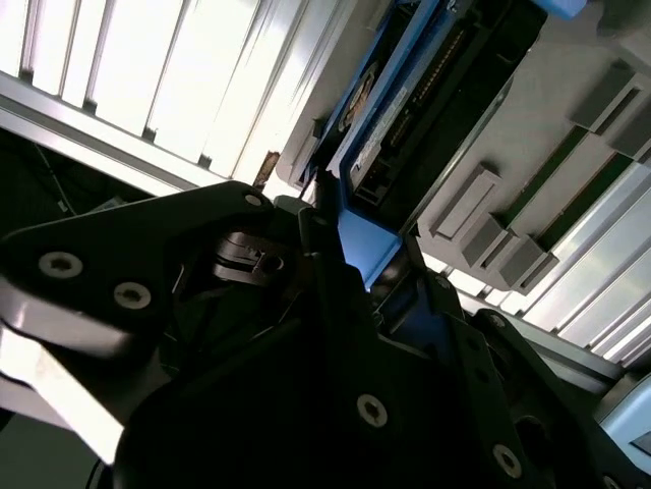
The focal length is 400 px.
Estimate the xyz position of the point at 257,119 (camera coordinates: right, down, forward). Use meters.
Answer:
(-0.043, -0.080, 0.262)

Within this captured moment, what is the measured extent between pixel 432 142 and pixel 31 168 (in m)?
1.35

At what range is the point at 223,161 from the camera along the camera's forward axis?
276 millimetres

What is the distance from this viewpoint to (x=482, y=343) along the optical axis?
0.312 feet

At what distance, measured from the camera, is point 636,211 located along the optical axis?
290 millimetres

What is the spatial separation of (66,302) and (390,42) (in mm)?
180

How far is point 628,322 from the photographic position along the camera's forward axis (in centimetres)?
33.9

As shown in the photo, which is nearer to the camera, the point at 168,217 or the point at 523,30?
the point at 168,217

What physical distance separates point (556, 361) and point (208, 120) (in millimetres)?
359

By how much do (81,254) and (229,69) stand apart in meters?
0.21

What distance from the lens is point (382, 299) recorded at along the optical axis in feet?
0.43

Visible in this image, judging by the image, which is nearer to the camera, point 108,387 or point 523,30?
point 108,387

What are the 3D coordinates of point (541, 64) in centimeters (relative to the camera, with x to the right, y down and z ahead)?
(13.0, -10.6, 23.7)

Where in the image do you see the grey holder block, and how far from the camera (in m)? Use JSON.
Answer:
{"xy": [601, 96], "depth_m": 0.233}

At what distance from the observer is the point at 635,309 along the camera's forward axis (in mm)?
332

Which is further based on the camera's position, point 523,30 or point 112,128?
point 112,128

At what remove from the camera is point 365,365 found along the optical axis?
0.07m

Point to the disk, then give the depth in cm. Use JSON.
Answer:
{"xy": [427, 92], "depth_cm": 12.0}

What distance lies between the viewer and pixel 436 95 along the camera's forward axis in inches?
4.67
